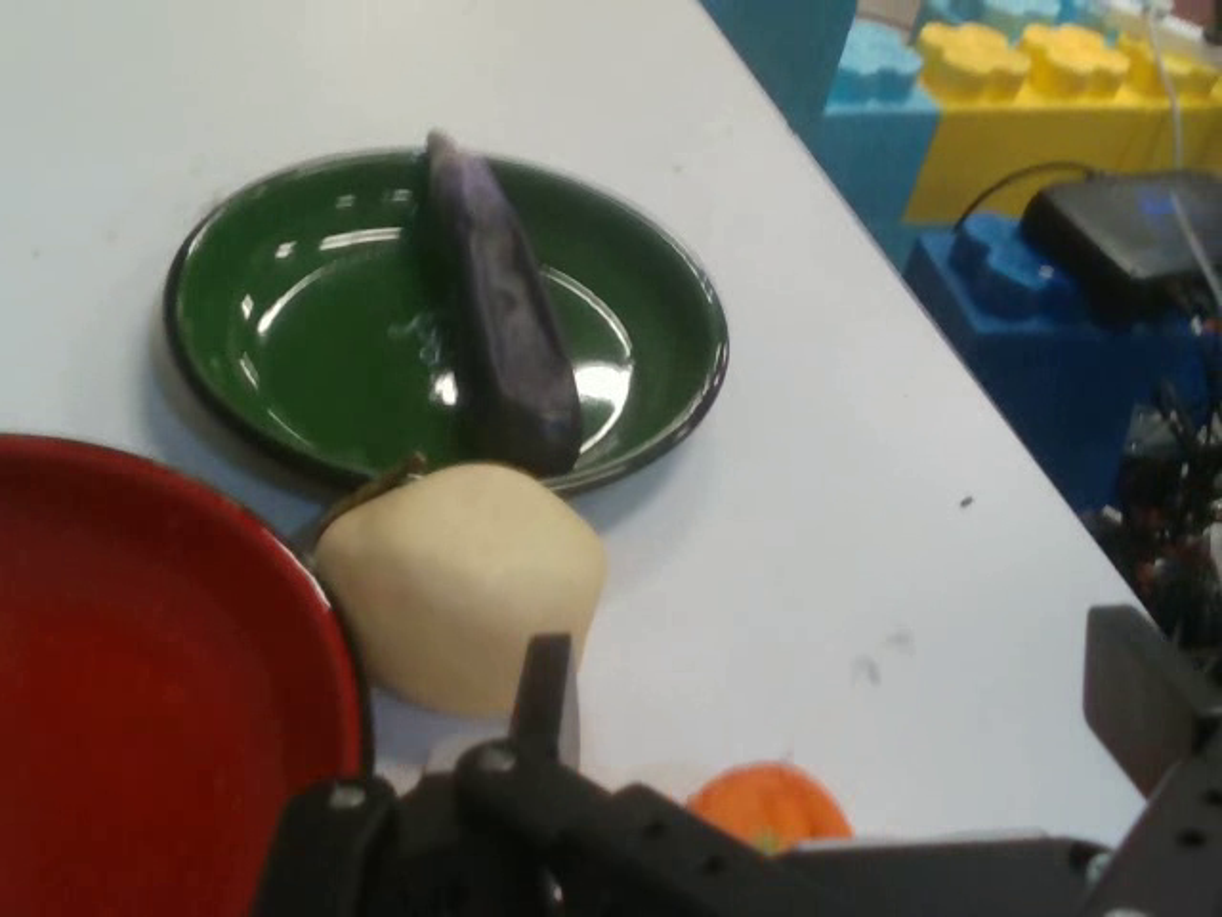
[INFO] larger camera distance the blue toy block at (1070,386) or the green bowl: the blue toy block
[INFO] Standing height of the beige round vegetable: 6.3 centimeters
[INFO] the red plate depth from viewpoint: 34.7 centimeters
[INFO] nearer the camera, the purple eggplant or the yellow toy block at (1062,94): the purple eggplant
